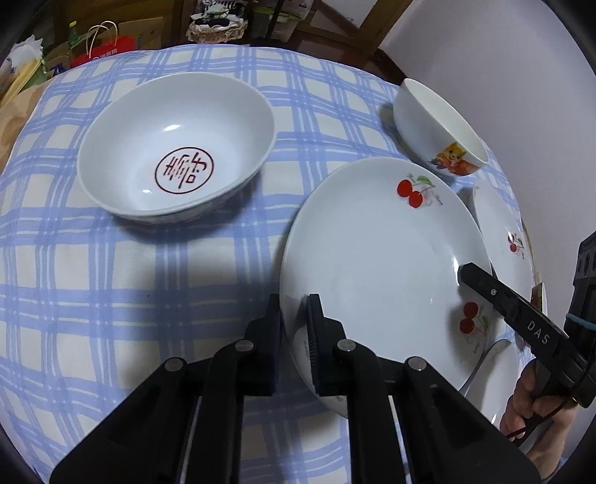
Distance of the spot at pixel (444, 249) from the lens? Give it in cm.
17.2
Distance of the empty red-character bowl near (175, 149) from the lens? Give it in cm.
13.5
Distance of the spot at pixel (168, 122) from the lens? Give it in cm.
12.5
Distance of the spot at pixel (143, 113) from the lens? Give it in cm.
10.8
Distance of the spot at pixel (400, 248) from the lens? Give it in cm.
16.2
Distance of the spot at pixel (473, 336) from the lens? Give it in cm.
14.1
